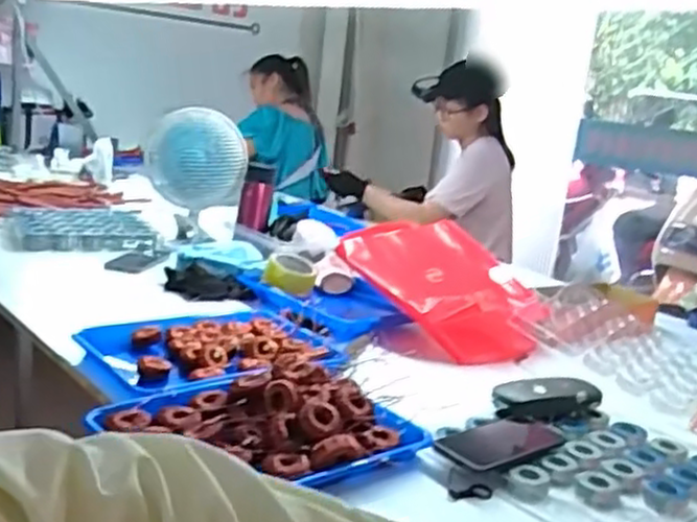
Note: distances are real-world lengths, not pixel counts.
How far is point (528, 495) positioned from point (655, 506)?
13.7 centimetres

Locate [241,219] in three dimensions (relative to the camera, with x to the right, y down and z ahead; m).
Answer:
(-0.228, -0.088, 1.675)

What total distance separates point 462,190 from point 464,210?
0.187 feet

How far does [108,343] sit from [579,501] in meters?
0.672

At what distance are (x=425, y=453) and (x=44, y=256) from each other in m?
1.040

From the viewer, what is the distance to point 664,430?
104.0cm

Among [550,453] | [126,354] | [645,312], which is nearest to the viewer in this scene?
[550,453]

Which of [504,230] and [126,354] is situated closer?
[126,354]

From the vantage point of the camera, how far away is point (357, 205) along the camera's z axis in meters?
2.356

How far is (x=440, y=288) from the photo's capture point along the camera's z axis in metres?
1.391

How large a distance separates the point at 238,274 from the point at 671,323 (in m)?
0.893

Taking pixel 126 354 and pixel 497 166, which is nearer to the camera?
pixel 126 354

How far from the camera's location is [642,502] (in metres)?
0.843

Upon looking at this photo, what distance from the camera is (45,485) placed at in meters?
0.292

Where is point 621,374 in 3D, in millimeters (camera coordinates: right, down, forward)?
(406, 169, 1160)

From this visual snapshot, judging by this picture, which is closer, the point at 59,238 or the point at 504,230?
the point at 59,238

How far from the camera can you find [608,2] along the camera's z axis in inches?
92.00

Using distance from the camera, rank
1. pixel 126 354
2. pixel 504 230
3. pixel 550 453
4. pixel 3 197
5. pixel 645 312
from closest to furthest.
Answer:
pixel 550 453, pixel 126 354, pixel 645 312, pixel 3 197, pixel 504 230

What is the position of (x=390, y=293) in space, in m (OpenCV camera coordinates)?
(0.067, 0.053, 1.261)

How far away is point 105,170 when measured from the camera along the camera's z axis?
2.469 metres

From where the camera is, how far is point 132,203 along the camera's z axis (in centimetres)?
219.2

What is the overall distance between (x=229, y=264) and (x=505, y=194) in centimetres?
98.2

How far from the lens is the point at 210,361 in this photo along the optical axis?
1.058m
